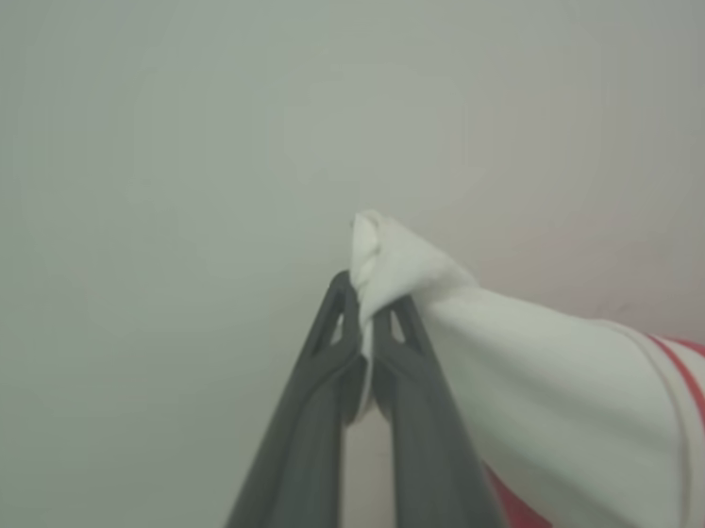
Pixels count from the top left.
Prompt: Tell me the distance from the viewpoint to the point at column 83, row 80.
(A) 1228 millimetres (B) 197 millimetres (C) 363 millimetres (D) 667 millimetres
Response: B

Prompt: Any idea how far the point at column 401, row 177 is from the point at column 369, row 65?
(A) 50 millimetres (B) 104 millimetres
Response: A

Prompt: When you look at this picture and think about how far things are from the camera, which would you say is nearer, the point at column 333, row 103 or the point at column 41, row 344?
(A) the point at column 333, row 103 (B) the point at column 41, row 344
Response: A

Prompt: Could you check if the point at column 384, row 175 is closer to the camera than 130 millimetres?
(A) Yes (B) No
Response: B

